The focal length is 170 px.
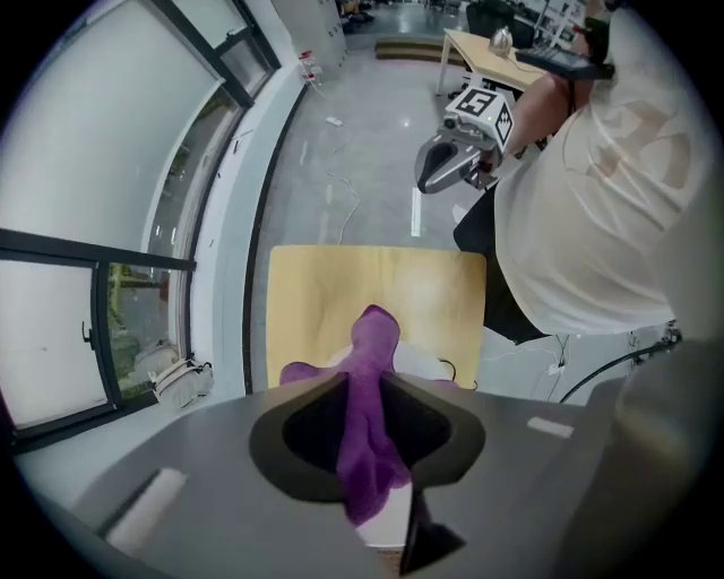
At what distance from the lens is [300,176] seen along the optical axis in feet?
4.236

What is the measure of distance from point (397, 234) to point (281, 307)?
966mm

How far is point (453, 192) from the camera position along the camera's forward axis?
43.91 inches

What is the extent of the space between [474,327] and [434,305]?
0.128 m

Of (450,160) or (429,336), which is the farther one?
(429,336)

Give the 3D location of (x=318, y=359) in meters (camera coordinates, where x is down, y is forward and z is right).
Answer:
(0.194, 0.447, -0.120)

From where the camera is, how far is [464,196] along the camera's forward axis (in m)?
1.102

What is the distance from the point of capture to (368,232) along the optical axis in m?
1.198

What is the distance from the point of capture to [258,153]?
3.547ft

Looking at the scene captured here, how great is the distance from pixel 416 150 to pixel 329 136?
0.818 metres

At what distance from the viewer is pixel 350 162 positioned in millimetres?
1232

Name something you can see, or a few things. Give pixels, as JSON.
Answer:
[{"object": "purple cloth", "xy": [375, 337]}]

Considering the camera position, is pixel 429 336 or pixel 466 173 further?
pixel 429 336

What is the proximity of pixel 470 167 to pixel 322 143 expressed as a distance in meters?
1.687

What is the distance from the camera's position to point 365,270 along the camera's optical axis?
1.428 feet

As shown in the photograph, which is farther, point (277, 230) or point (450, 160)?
point (277, 230)

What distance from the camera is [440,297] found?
1.348 ft

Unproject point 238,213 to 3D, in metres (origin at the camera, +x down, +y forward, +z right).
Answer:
(-0.575, 1.054, -0.927)
